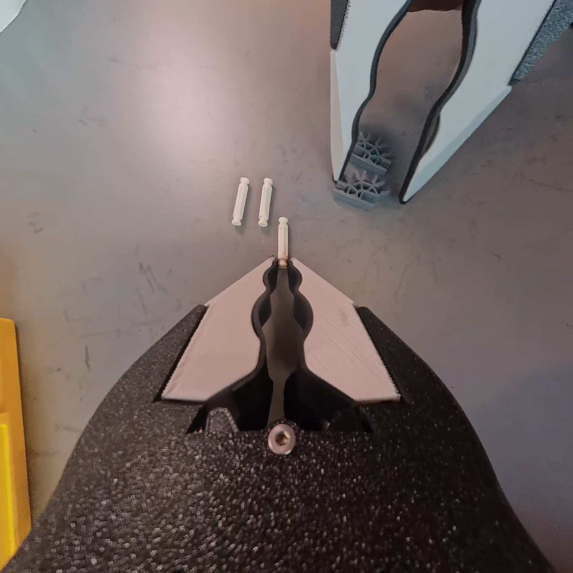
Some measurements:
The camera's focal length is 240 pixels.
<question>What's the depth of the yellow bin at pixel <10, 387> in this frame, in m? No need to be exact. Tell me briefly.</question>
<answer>0.13 meters from the camera.</answer>
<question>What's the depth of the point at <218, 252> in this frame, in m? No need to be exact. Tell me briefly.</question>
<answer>0.16 meters from the camera.</answer>
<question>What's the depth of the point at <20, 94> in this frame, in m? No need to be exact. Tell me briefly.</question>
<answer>0.18 meters from the camera.</answer>
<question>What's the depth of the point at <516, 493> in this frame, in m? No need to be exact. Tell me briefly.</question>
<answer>0.13 meters from the camera.</answer>
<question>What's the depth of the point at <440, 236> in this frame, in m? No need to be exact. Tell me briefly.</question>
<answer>0.16 meters from the camera.</answer>
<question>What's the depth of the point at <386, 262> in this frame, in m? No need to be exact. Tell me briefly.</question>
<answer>0.16 meters from the camera.</answer>
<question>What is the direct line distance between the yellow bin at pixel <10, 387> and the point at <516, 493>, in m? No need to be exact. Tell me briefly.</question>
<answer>0.27 meters</answer>
